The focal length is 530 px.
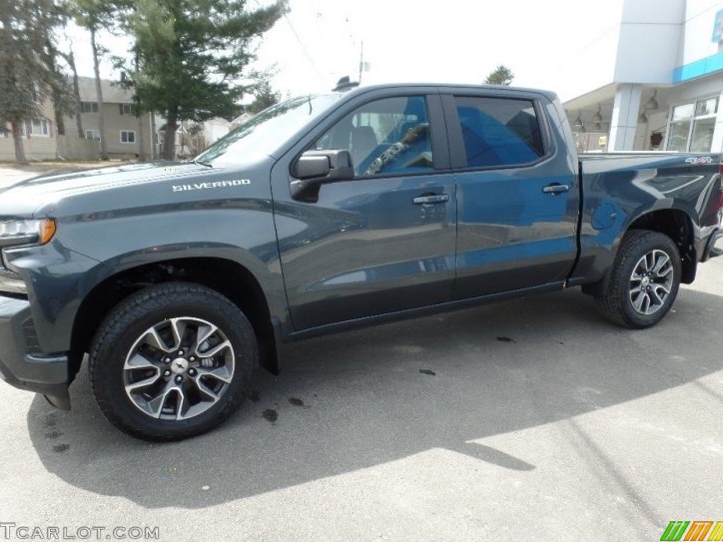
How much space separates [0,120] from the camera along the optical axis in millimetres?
31032

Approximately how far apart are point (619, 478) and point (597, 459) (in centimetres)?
16

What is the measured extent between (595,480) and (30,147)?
44.0 metres

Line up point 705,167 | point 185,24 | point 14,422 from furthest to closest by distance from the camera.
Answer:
point 185,24 > point 705,167 > point 14,422

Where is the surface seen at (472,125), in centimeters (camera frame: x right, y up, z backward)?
(78, 102, -372)

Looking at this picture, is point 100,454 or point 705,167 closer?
point 100,454

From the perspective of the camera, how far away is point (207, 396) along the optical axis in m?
3.01

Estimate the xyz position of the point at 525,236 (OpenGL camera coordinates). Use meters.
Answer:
(1.19, 0.25, -3.85)

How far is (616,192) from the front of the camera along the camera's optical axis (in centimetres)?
420

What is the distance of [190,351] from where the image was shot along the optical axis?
2933 millimetres

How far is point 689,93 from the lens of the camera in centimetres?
1350

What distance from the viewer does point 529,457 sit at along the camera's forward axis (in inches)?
111

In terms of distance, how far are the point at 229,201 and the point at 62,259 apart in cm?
86

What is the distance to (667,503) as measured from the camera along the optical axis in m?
2.47

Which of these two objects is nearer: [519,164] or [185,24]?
[519,164]

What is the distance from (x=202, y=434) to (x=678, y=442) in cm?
268

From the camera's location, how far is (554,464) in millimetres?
2767

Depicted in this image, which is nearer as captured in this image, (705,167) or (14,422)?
(14,422)

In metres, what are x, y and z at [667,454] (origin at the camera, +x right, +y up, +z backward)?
(1.64, -0.99, -2.85)

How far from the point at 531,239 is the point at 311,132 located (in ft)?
5.90

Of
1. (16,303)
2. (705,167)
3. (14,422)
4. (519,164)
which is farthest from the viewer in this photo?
(705,167)

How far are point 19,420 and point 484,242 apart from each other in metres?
3.14

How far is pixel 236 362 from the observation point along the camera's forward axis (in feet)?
9.95
